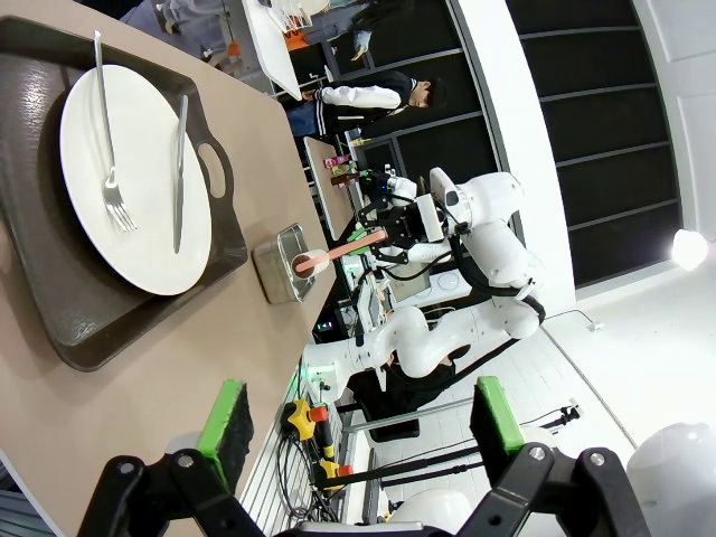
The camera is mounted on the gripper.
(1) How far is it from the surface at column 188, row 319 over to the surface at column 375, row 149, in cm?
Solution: 475.2
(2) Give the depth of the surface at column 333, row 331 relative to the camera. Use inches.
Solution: 121.7
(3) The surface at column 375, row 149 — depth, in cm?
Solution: 488.6
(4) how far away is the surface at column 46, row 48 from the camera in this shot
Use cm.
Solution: 25.0
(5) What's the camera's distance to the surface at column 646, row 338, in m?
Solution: 3.335
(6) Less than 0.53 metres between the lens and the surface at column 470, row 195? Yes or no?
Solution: No.
